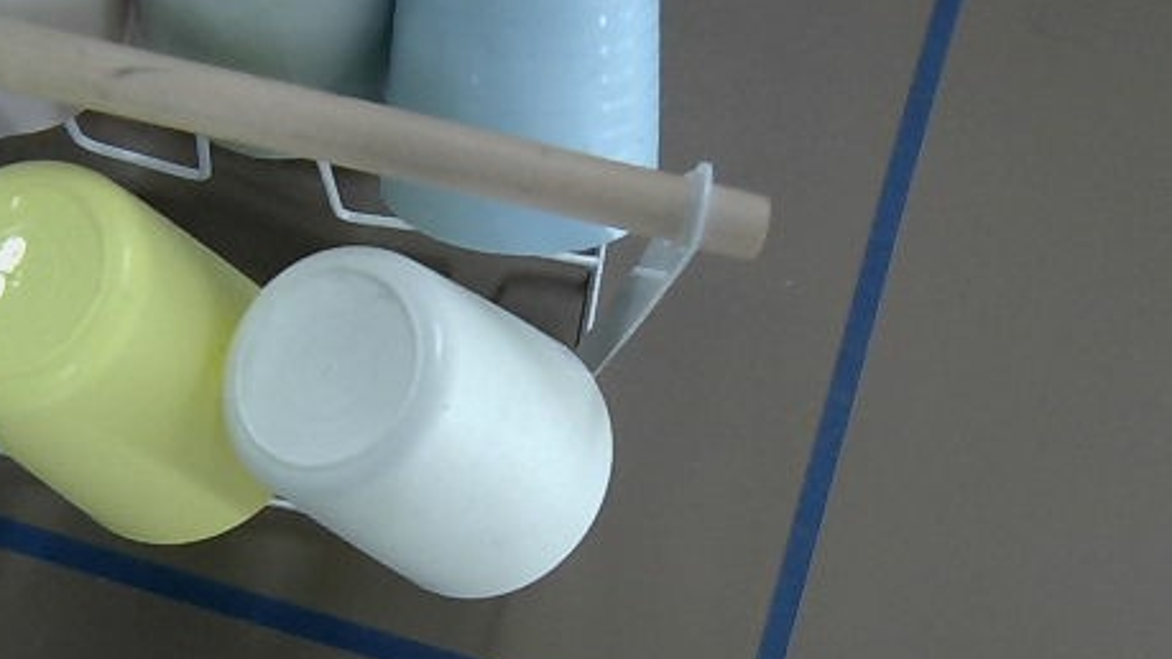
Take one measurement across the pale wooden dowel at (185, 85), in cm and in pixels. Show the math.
Actual span ≈ 1.3 cm
Edge pixels: (176, 126), (191, 61)
Span in pixels = √((191 − 176)² + (126 − 61)²) = 67 px
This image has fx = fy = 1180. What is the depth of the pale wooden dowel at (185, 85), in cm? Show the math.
Distance from the camera = focal length × actual span / span in pixels = 1180 × 1.3 / 67 = 22.9 cm
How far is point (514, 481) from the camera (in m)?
0.264
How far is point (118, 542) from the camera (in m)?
0.390
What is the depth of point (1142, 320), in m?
0.436
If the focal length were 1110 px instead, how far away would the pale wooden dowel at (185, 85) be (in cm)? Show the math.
Distance from the camera = focal length × actual span / span in pixels = 1110 × 1.3 / 67 = 21.5 cm
